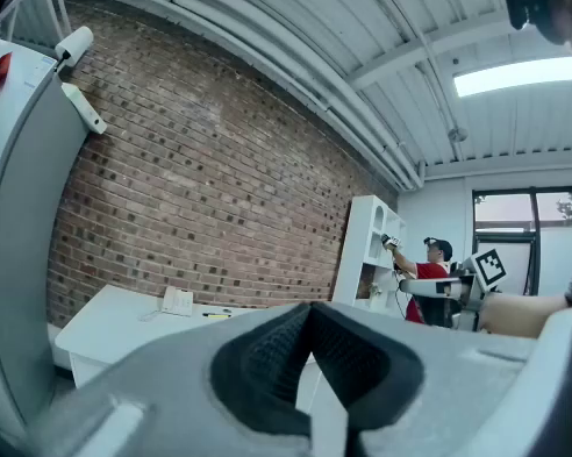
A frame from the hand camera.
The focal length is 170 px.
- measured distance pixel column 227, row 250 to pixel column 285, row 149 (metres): 0.90
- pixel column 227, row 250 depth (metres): 1.16
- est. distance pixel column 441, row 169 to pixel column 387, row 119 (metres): 1.27
